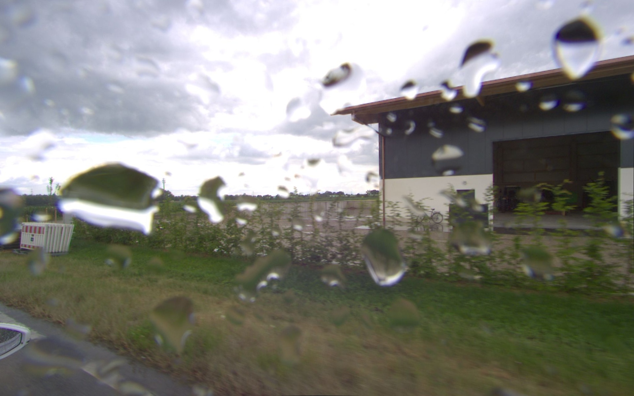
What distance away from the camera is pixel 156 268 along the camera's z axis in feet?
30.1

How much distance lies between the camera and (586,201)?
1284 inches

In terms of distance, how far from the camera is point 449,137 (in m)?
21.6

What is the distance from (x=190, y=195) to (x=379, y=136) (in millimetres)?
16509

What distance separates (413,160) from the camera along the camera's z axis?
75.2ft

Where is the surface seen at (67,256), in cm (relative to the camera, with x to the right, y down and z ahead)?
(-810, 165, 1050)

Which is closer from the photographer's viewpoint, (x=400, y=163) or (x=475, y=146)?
(x=475, y=146)

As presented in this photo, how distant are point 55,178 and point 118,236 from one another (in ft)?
50.6

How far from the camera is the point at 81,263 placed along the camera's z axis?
370 inches

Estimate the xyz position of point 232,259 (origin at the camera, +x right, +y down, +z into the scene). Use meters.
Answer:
(-2.43, 1.53, 9.32)

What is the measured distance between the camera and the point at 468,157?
827 inches

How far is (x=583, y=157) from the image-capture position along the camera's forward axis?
35.0 m

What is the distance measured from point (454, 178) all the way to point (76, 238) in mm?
21432

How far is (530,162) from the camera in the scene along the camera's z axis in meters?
37.5

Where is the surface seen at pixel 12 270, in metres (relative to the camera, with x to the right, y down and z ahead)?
(-6.27, 1.31, 6.66)

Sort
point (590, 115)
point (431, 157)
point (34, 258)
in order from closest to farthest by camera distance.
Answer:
point (34, 258) < point (590, 115) < point (431, 157)

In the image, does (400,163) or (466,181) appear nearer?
(466,181)

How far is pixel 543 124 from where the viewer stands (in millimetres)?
18880

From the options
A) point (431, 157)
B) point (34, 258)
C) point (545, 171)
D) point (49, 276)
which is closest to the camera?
point (49, 276)

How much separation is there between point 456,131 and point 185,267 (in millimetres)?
18828

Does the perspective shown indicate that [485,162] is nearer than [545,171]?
Yes

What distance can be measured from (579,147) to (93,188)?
43982 mm

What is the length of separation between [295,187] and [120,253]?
24.4 feet
